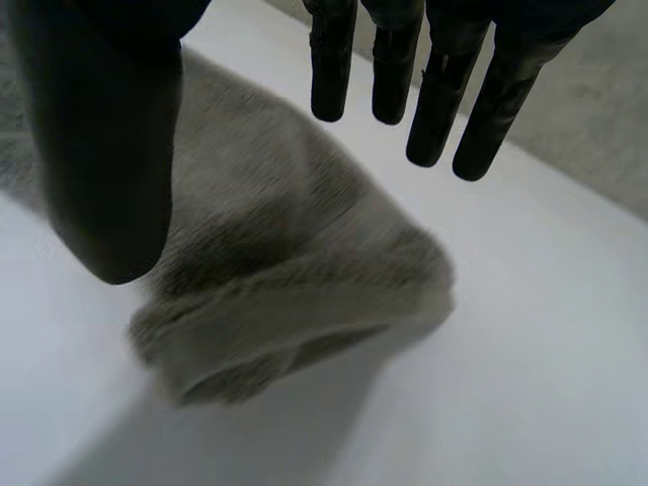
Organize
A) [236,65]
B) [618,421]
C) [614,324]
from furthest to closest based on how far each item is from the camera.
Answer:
[236,65] > [614,324] > [618,421]

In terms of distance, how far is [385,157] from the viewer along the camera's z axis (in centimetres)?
45.2

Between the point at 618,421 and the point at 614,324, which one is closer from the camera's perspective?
the point at 618,421

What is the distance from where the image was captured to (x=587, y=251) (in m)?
0.428

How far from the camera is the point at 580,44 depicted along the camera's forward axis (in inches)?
20.70

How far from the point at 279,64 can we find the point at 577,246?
416 millimetres

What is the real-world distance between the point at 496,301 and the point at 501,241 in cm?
11.4

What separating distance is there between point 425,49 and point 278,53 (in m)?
0.232

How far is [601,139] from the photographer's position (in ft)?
1.853

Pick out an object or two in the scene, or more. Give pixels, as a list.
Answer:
- gray towel (295, 285)

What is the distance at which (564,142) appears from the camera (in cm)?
58.7

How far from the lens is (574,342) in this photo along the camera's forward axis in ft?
0.946

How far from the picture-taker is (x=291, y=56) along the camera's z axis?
54.8 centimetres

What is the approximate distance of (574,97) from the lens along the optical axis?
0.556 meters

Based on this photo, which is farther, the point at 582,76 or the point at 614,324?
the point at 582,76

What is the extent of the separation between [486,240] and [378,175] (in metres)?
0.127

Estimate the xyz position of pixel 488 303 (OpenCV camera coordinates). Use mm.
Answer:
(127, 48, 300)

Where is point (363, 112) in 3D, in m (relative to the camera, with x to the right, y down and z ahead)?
(0.055, -0.160, 0.502)
